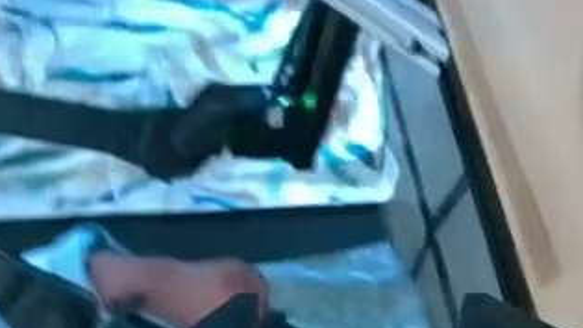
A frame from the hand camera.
range to the point at (219, 23) = 2.90 m
the point at (528, 115) or the point at (472, 143) nearer camera = the point at (528, 115)
the point at (437, 228) depth estimate = 2.42 m
farther object (the point at (71, 184) | the point at (372, 30)) = the point at (71, 184)
